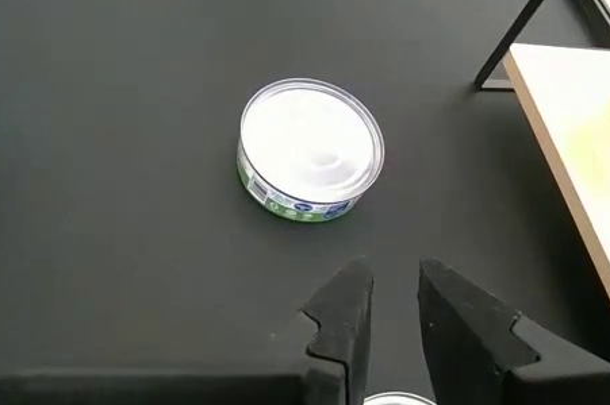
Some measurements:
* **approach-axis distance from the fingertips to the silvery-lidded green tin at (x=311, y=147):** 14.9 cm
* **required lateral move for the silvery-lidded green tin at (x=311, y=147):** left
